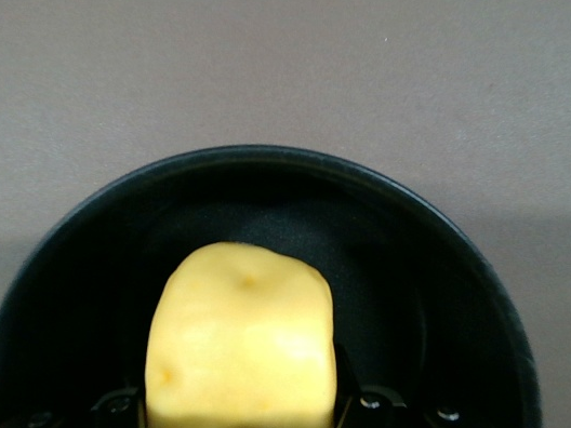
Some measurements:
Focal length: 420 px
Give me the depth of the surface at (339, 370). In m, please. The surface at (339, 370) sits about 0.137 m away.
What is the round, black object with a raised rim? A pot or pan.
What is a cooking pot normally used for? Cooking food.
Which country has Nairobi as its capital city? Nairobi is the capital of Kenya.
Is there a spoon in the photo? No, there isn't.
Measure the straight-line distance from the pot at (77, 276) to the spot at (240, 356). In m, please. It comes to 0.084 m.
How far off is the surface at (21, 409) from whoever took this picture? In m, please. It's roughly 0.140 m from the lens.
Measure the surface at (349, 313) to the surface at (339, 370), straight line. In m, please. 0.071 m
